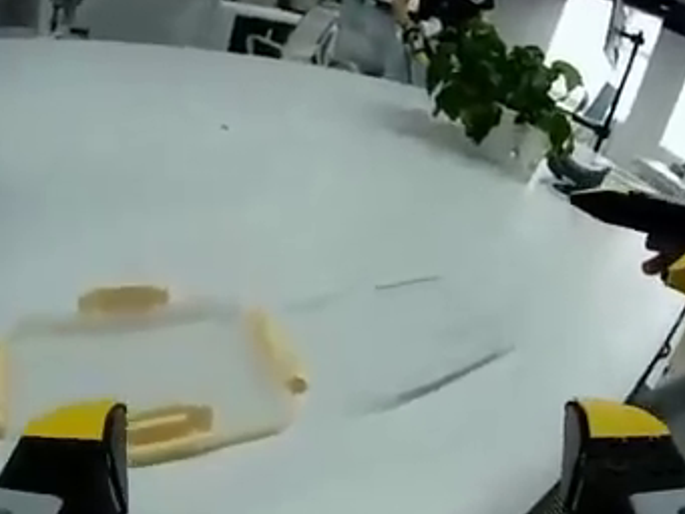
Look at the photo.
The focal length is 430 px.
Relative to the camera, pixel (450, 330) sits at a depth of 0.363 m.
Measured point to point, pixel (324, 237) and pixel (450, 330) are 0.155 m apart.
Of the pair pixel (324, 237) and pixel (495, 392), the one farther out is pixel (324, 237).
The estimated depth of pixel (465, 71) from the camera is 0.794 m.
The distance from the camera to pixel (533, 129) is 0.802 m.
